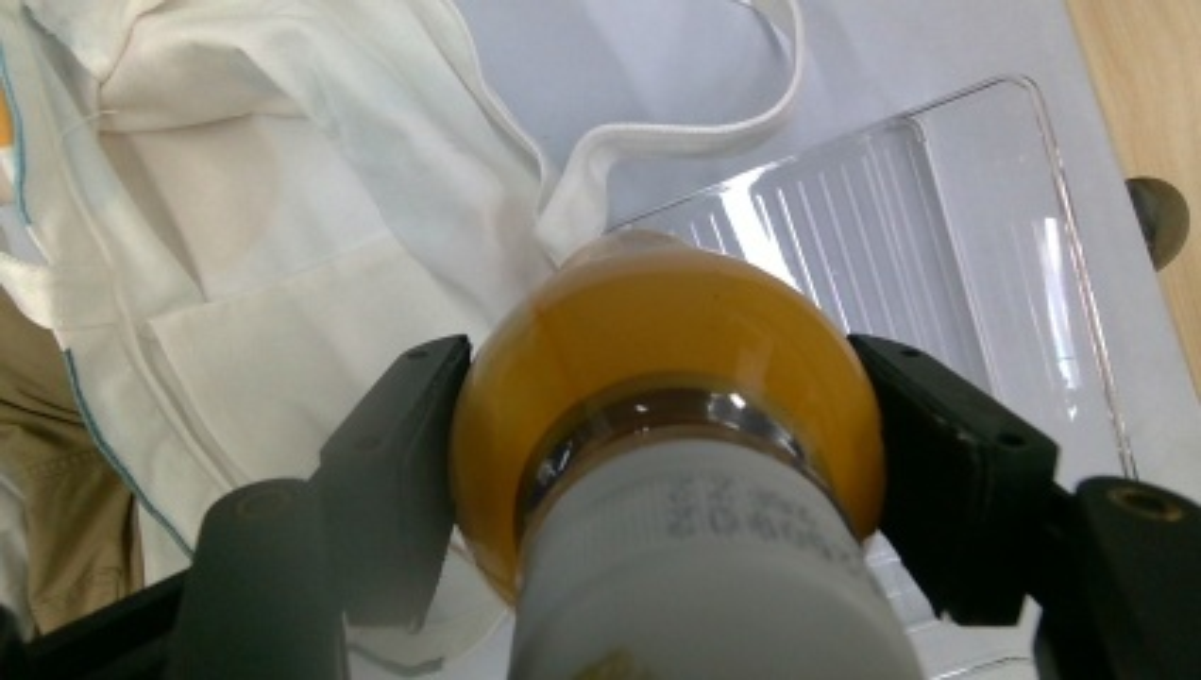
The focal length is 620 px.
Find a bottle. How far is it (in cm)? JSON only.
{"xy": [669, 457], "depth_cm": 6.3}
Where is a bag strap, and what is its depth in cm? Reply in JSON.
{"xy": [573, 219], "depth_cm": 21.5}
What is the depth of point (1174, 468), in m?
0.303
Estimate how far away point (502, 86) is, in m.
0.283
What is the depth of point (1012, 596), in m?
0.075
